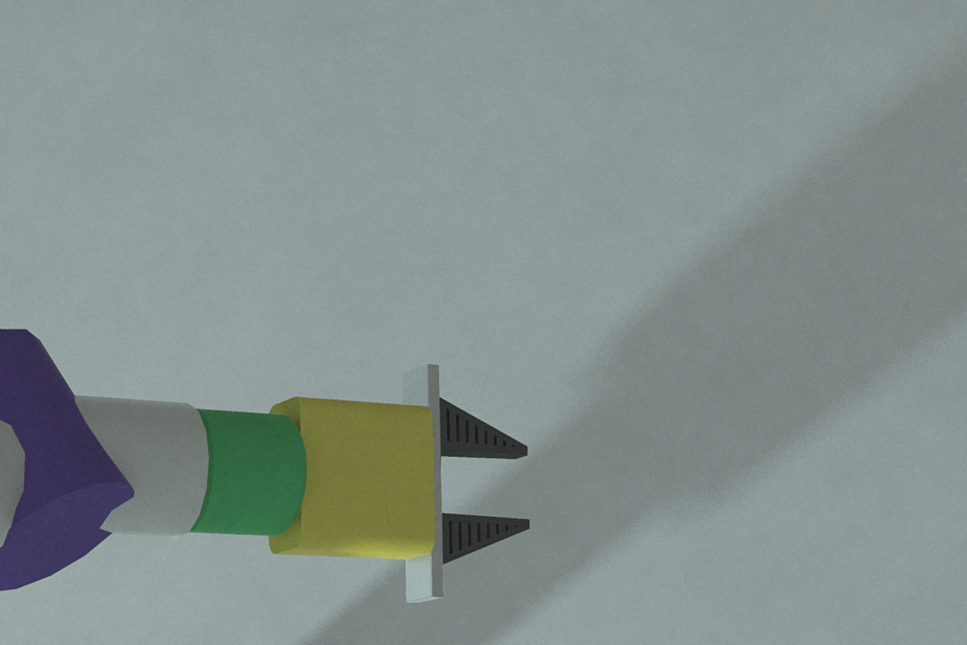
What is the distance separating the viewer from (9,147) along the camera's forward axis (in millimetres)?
1381

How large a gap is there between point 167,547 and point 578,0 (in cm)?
39.4

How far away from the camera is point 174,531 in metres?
0.954

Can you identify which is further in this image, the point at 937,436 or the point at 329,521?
the point at 937,436

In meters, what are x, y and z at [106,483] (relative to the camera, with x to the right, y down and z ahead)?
(-0.137, 0.059, 0.908)

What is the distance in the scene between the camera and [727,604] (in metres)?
1.280

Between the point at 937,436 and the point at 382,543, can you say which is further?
the point at 937,436

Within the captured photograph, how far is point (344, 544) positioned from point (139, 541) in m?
0.333

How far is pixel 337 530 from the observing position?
0.977m

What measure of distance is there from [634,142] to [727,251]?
0.082 meters

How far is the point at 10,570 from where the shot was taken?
0.923 metres

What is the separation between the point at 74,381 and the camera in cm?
132.4

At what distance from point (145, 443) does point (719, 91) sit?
562mm

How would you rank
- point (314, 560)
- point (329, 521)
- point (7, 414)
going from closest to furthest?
point (7, 414) < point (329, 521) < point (314, 560)

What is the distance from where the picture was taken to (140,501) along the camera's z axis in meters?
0.935

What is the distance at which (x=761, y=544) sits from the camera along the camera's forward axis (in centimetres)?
129.3

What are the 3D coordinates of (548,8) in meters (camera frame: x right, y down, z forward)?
(0.037, -0.178, 1.423)

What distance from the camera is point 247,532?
38.29 inches

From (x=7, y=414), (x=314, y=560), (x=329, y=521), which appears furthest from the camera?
(x=314, y=560)

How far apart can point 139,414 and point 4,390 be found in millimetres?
56

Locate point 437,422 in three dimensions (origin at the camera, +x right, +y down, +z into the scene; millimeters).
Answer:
(-19, 41, 1014)

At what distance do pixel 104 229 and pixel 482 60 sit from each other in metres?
0.232

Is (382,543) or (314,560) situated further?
(314,560)
